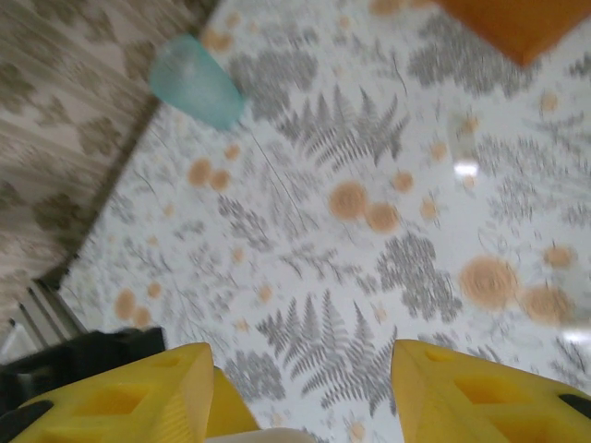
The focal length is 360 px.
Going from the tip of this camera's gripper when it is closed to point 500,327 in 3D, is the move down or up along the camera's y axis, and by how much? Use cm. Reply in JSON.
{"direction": "down", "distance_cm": 4.7}

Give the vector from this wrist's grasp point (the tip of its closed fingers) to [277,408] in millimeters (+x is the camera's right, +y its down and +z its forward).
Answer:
(-21, 145, 252)

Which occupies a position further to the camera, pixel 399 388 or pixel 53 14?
pixel 53 14

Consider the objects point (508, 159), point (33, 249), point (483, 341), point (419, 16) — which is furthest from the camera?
point (33, 249)

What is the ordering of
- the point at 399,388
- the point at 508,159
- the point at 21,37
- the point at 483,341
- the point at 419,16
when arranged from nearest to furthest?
1. the point at 399,388
2. the point at 483,341
3. the point at 508,159
4. the point at 419,16
5. the point at 21,37

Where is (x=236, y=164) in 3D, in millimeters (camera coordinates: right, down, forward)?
(-77, -71, 451)

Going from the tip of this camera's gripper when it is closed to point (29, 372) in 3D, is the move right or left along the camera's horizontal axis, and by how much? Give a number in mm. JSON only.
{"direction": "left", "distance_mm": 110}

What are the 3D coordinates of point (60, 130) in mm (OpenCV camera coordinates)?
(-359, -137, 538)

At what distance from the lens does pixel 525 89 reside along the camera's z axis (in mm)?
317

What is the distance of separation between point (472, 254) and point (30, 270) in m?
0.657

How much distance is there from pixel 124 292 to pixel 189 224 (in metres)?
0.136

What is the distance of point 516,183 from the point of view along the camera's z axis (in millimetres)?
301

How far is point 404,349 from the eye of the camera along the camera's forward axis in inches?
3.28

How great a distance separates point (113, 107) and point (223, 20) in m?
0.225

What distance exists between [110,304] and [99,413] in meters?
0.489

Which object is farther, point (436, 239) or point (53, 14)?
point (53, 14)

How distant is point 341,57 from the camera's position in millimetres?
420

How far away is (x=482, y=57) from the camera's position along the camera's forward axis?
0.343 m

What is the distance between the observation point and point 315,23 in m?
0.453

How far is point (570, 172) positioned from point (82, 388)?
1.133 feet

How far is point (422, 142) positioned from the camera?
1.143ft

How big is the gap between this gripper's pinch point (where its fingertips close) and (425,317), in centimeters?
24.3

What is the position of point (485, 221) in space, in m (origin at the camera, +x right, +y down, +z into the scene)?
(0.159, 0.001, 0.304)

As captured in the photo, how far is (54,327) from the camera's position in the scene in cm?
53.6

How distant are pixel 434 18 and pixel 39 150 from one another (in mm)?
560

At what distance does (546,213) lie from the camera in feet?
0.936
